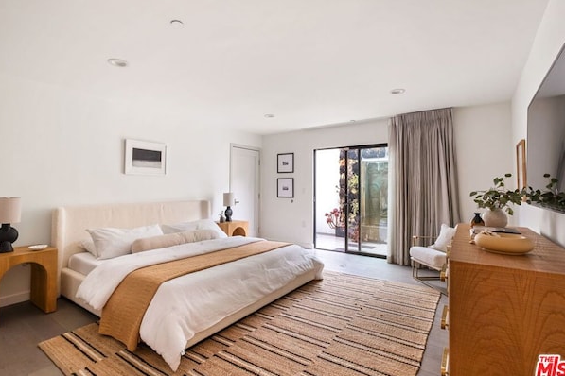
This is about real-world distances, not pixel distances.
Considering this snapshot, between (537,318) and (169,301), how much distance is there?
2149 millimetres

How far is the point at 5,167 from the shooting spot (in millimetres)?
3046

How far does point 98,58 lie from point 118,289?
2.20 m

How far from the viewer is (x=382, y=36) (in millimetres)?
2366

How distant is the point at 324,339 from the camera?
2469 millimetres

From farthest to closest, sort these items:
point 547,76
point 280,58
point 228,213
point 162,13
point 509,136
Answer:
point 228,213 → point 509,136 → point 280,58 → point 162,13 → point 547,76

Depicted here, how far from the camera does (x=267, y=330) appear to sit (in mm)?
2619

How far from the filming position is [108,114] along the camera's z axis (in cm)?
393

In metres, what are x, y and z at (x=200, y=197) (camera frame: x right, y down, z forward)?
(-1.54, 0.18, 5.23)

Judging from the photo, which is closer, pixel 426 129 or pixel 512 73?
pixel 512 73

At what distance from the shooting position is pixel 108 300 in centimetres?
245

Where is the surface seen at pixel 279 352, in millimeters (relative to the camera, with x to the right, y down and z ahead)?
(-24, 1325, 2269)

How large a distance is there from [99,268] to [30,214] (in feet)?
4.43

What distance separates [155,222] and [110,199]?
0.70 m

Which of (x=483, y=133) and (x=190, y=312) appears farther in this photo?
(x=483, y=133)

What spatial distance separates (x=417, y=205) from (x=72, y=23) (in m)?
4.89

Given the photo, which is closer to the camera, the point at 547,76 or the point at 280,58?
the point at 547,76

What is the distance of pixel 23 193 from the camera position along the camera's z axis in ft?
10.4

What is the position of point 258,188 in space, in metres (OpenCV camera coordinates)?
(-0.57, 0.01, 6.70)

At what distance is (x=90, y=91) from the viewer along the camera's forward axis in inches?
142

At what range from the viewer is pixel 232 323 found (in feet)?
8.89

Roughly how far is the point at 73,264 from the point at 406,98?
4808 millimetres

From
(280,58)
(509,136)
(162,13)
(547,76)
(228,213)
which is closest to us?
(547,76)
